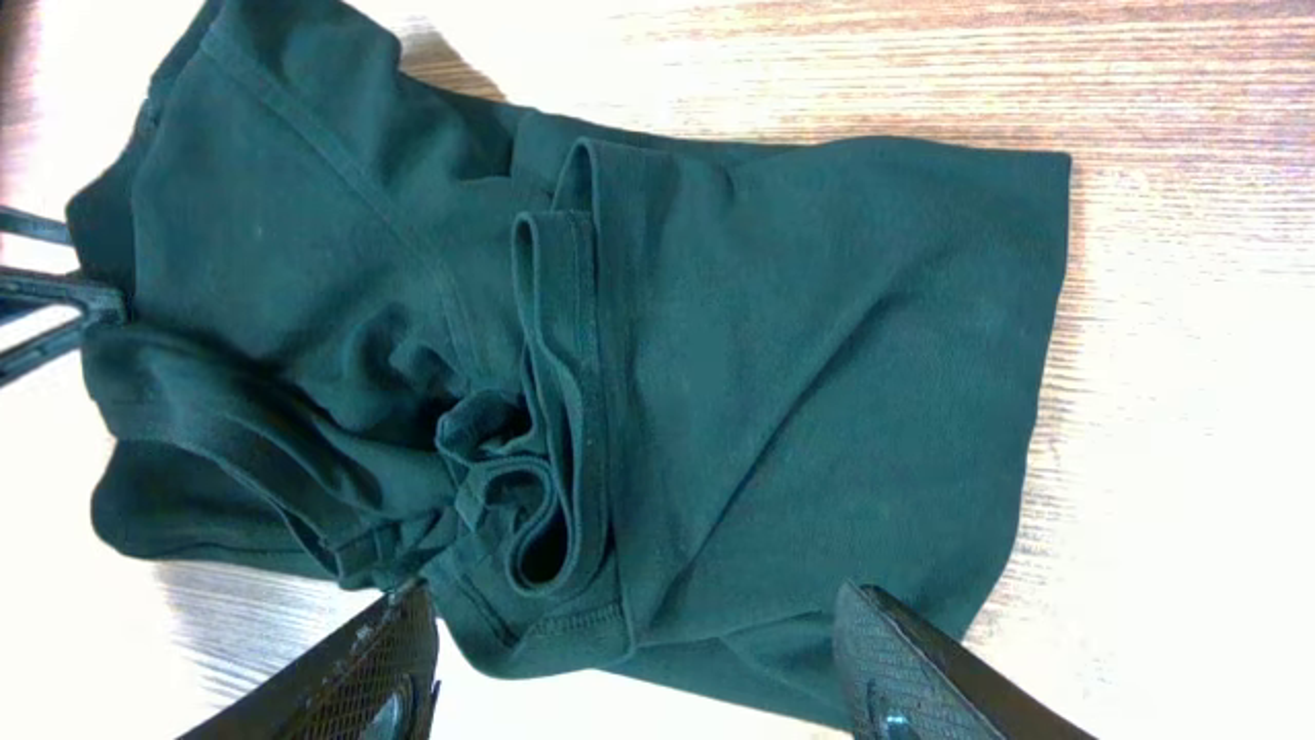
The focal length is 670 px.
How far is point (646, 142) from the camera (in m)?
0.249
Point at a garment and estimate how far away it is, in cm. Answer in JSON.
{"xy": [718, 309], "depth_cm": 20.8}
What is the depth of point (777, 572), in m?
0.204
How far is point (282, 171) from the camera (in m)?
0.242
